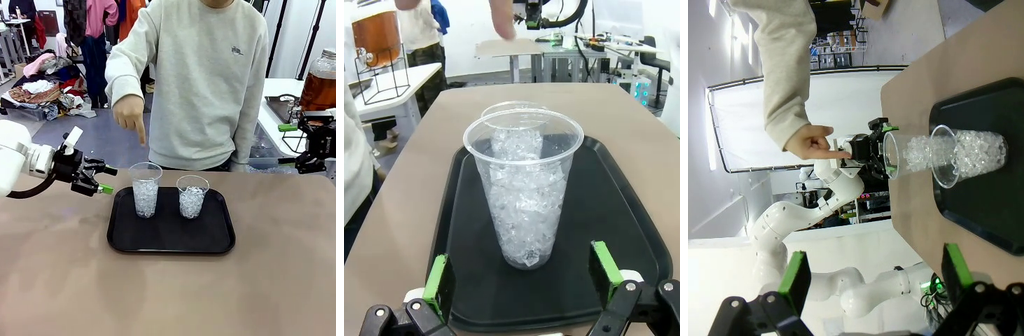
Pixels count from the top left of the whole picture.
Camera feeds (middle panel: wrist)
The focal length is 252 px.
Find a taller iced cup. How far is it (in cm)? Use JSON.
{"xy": [525, 196], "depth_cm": 18.8}
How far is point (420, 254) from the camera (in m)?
0.279
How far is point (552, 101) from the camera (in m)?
0.645
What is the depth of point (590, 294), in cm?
23.5
